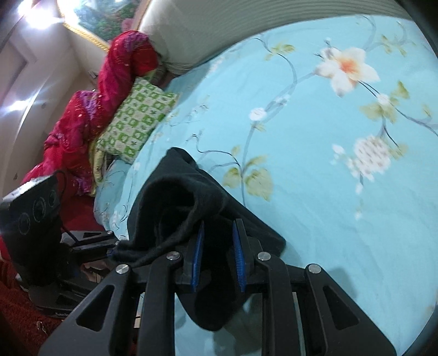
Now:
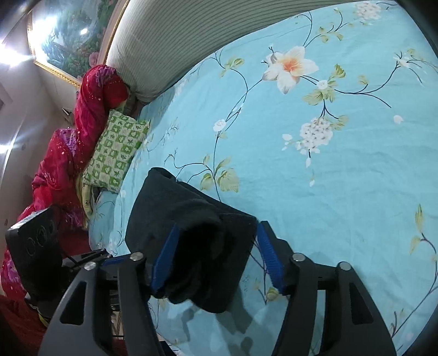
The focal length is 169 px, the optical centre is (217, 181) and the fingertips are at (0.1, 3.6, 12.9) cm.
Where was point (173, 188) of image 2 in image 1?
[192, 179]
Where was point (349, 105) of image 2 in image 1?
[411, 134]
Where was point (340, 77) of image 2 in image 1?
[402, 97]
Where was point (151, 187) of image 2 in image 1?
[167, 171]
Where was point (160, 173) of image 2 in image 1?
[180, 156]
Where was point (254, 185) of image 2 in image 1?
[290, 198]
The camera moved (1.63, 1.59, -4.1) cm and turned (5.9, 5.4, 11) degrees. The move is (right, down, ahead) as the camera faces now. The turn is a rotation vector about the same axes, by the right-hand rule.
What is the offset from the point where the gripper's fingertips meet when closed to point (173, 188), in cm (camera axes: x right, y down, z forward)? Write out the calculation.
Same point in image 1: (192, 179)
Lens distortion: small
Corrected for the turn = (192, 179) rotated by (-5.9, -5.4, -11) degrees = (177, 203)
Shift in y = 203 − 188 = 15 px
Pixels from centre = 203 − 181 = 22 px
Depth = (focal length × move down − pixels from centre × move ahead) ÷ shift = (169 × 1.59 − 22 × (-4.1)) ÷ 15 = (268.71 − (-90.2)) ÷ 15 = 358.91 ÷ 15 = 23.9 cm
Right of the camera ≈ -6.4 cm
Down from the camera ≈ 1.0 cm
From the fingertips = (right, down, depth) − fingertips = (-6.4, 1.0, 23.9) − (0.1, 3.6, 12.9) = (-6.5, -2.6, 11.0) cm
Between the fingers? no
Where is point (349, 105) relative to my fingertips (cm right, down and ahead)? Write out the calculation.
Same point in image 1: (411, 134)
Lens distortion: too large to triangulate
Depth by eye ≈ 13.6 cm
Right of the camera ≈ 15.4 cm
Down from the camera ≈ -8.8 cm
From the fingertips = (right, down, depth) − fingertips = (15.4, -8.8, 13.6) − (0.1, 3.6, 12.9) = (15.3, -12.4, 0.7) cm
Between the fingers? no
